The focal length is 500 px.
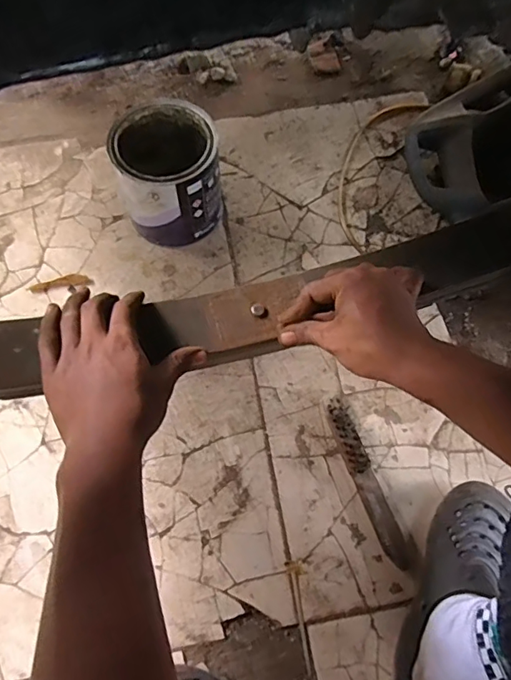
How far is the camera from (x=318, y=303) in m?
0.436

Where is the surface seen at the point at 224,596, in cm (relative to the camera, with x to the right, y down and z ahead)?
(-3.7, 31.1, 60.4)

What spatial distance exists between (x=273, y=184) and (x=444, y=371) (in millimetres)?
551

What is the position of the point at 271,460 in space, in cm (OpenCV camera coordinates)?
(2.1, 16.1, 66.3)

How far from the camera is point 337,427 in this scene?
66.4cm

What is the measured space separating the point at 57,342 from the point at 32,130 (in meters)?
0.597

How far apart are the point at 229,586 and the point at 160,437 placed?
0.679 feet

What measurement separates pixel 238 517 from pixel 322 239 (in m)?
0.433

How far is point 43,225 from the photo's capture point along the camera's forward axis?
776mm

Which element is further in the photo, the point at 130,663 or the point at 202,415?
the point at 202,415

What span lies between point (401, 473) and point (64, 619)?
487 mm

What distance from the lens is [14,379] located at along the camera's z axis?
1.321 feet

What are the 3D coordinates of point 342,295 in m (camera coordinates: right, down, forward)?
(0.072, -0.037, 0.409)

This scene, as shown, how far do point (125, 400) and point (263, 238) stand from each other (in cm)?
48.1

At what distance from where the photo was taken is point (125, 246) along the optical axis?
77.1 cm

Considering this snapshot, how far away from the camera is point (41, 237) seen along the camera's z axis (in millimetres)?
770

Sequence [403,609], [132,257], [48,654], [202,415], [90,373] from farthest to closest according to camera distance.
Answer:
[132,257] → [202,415] → [403,609] → [90,373] → [48,654]

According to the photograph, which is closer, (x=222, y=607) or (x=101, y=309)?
(x=101, y=309)

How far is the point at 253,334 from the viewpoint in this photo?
469 millimetres

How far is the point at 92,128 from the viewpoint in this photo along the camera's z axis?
2.780ft

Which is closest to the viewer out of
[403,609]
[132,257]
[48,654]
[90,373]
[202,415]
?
[48,654]

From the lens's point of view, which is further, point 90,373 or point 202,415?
point 202,415

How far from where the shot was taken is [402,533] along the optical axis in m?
0.624
